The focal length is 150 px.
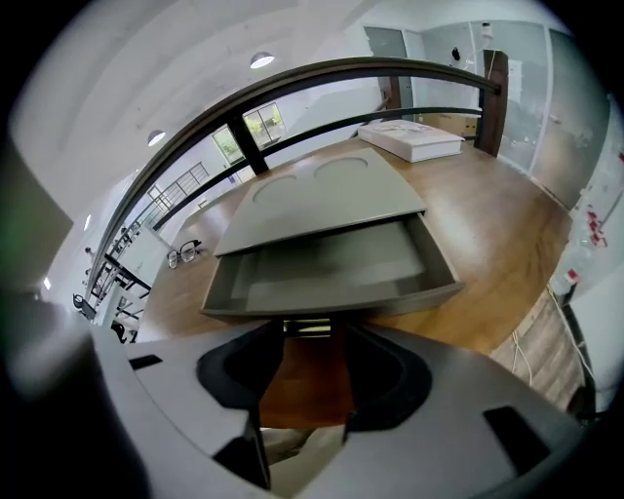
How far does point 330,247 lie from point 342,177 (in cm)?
8.2

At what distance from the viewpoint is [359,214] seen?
13.1 centimetres

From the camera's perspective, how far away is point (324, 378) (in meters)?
0.10

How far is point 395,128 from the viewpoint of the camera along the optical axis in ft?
1.03

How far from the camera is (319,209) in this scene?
0.16m

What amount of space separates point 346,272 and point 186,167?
7828 millimetres

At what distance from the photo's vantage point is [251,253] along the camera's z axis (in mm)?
204

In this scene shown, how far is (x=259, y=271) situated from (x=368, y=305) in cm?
12.0

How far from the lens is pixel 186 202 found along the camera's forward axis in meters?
0.55

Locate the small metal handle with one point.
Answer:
(307, 328)

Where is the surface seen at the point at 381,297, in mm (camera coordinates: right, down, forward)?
(60, 41, 116)

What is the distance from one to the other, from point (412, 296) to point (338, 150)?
0.47 meters

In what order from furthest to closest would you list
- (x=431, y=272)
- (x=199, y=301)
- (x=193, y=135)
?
(x=193, y=135) → (x=199, y=301) → (x=431, y=272)

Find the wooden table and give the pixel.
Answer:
(488, 225)

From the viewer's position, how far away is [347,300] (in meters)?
0.12

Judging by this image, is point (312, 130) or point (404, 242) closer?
point (404, 242)

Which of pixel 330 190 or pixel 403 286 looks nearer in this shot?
pixel 403 286

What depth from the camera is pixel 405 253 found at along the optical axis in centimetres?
12.7

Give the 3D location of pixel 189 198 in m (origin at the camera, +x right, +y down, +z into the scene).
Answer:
(-0.567, -0.241, 0.542)
